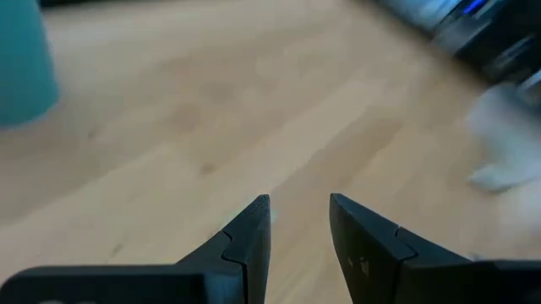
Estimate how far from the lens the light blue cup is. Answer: 20.3 cm
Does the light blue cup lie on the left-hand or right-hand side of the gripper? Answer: left
